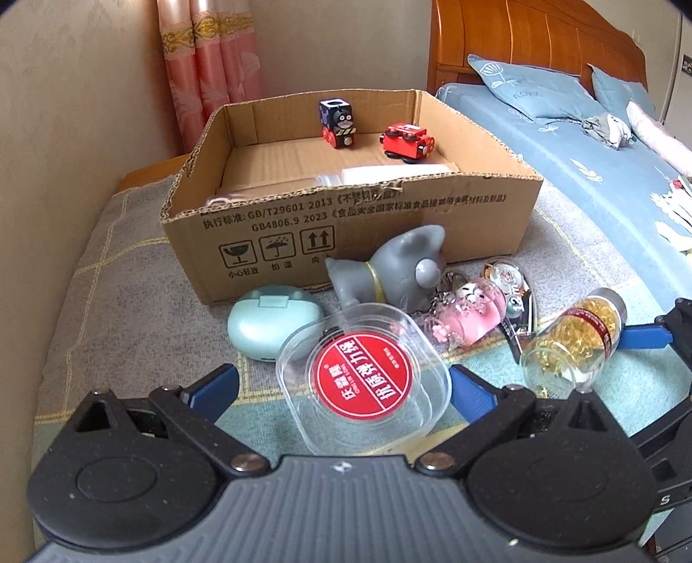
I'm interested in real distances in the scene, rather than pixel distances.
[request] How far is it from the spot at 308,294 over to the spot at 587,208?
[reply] 71.3 cm
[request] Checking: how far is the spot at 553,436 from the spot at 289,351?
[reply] 11.6 cm
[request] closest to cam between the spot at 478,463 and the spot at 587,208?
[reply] the spot at 478,463
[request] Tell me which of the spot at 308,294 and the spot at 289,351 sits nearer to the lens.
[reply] the spot at 289,351
